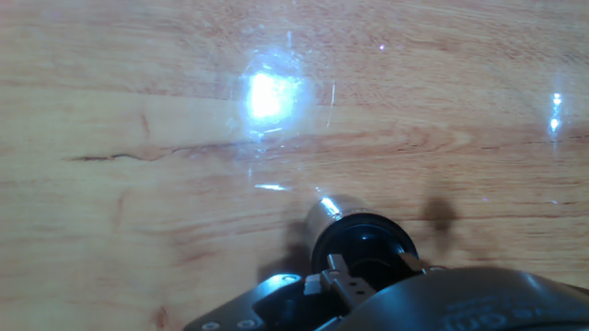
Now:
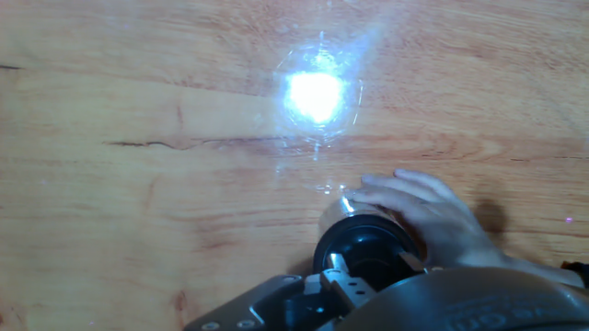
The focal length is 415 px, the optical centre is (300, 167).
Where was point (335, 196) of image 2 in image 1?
[315, 197]
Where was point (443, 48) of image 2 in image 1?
[409, 42]
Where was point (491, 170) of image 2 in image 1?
[464, 160]
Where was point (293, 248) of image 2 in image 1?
[275, 253]
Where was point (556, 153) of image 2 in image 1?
[522, 139]
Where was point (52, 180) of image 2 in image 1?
[9, 203]
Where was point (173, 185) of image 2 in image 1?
[144, 198]
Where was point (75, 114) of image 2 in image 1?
[29, 130]
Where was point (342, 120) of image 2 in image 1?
[317, 120]
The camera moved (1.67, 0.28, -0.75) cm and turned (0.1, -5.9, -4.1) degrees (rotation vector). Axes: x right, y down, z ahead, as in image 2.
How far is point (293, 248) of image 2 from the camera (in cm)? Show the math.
Match in image 1: (275, 253)
Lens distortion: small
Corrected for the turn = (275, 253) rotated by (-0.1, 5.9, 4.1) degrees = (312, 253)
Parallax in x = 312 - 293 = 19 px
Pixels from centre = 312 - 300 = 12 px
Depth = (focal length * move right - pixels from centre * move ahead) / parallax = (415 * 1.67 - 12 * (-0.75)) / 19 = (693.05 - (-9)) / 19 = 702.05 / 19 = 36.9 cm
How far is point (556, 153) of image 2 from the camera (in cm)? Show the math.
Match in image 1: (522, 139)
Lens distortion: small
Corrected for the turn = (522, 139) rotated by (-0.1, 5.9, 4.1) degrees = (582, 157)
Parallax in x = 582 - 556 = 26 px
Pixels from centre = 582 - 300 = 282 px
Depth = (focal length * move right - pixels from centre * move ahead) / parallax = (415 * 1.67 - 282 * (-0.75)) / 26 = (693.05 - (-211.5)) / 26 = 904.55 / 26 = 34.8 cm
